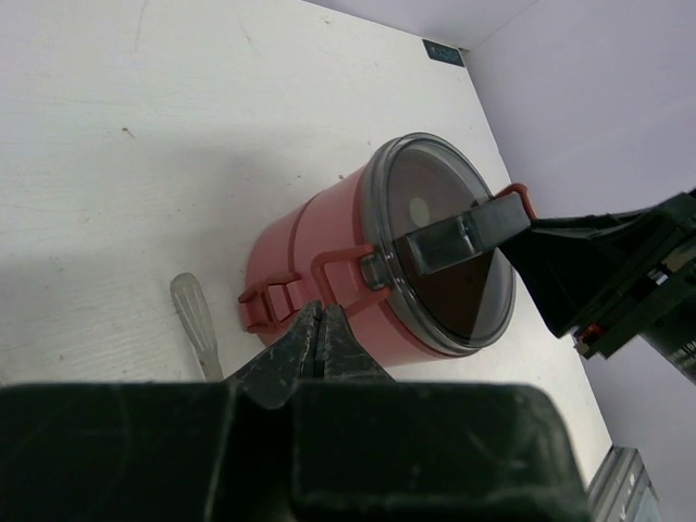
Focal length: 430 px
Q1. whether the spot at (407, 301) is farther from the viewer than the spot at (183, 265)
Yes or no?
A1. No

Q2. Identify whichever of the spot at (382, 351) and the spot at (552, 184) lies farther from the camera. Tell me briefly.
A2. The farther one is the spot at (552, 184).

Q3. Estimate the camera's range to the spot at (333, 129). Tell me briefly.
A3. I'd estimate 18.0 inches.

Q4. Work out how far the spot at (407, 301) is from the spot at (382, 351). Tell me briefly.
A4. Somewhere around 2.1 inches.

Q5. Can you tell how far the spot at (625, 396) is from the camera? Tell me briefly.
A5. About 27.7 inches from the camera.

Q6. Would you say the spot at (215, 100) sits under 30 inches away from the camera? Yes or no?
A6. Yes

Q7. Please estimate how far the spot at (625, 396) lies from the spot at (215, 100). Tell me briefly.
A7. Close to 30.1 inches.

